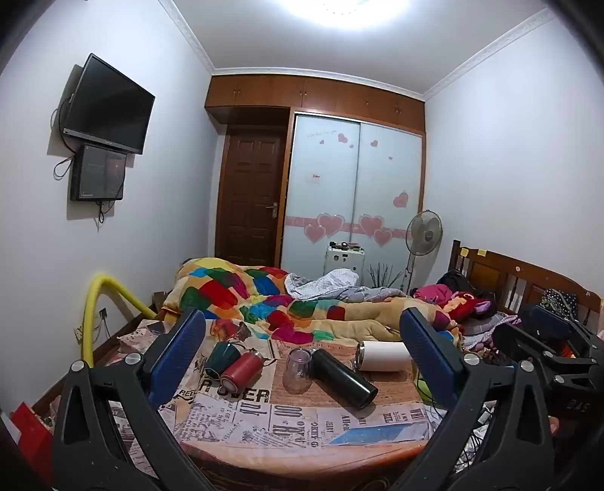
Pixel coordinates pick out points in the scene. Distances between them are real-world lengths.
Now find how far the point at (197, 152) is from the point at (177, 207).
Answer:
Straight line: 727 millimeters.
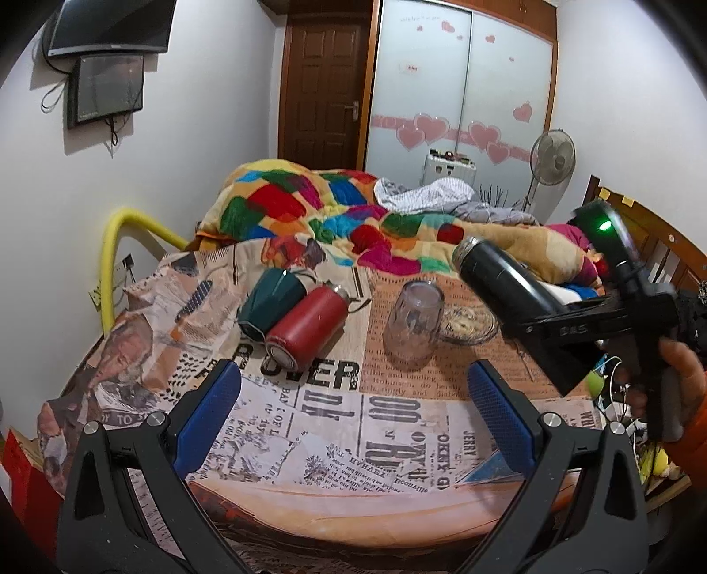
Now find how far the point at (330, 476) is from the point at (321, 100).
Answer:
Straight line: 2924 millimeters.
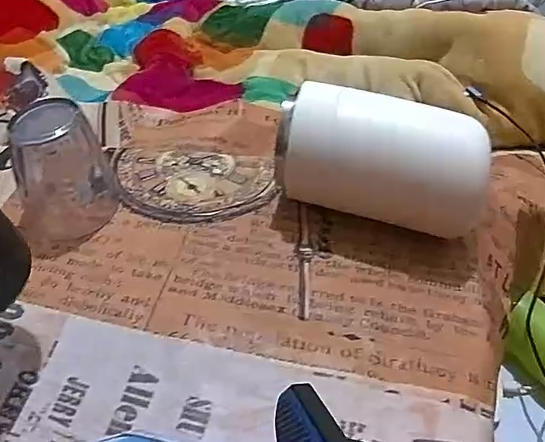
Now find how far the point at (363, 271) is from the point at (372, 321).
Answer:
Straight line: 39 millimeters.
